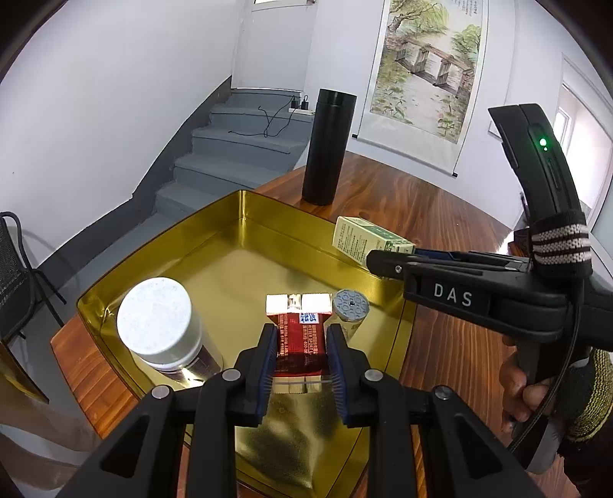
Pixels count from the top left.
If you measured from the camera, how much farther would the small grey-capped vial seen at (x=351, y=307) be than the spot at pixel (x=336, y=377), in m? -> 0.102
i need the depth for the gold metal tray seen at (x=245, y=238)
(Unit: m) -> 0.321
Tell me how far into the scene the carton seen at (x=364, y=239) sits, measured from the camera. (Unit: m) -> 0.187
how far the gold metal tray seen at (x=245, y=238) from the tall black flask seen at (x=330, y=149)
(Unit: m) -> 0.203
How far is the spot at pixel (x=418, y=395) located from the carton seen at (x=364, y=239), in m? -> 0.137
